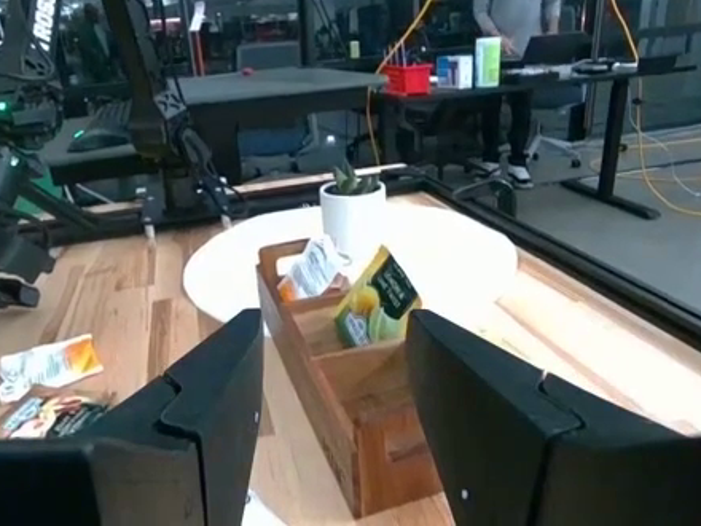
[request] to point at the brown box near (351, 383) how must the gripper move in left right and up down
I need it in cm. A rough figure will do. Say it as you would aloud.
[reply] Three centimetres to the right, then fifteen centimetres down
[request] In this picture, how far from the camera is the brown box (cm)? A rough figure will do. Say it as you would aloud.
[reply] Thirty-four centimetres
